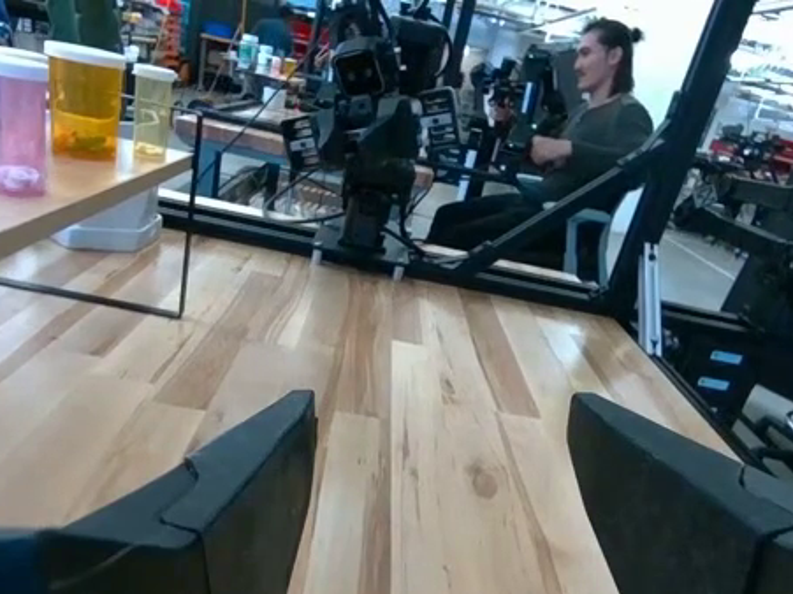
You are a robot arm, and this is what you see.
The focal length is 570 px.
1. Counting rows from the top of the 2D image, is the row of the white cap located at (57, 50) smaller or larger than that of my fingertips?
smaller
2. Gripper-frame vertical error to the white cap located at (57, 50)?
up: 93 millimetres
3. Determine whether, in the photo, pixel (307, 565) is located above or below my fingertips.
below
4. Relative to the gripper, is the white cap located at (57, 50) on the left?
yes
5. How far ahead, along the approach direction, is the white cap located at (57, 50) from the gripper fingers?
276 millimetres
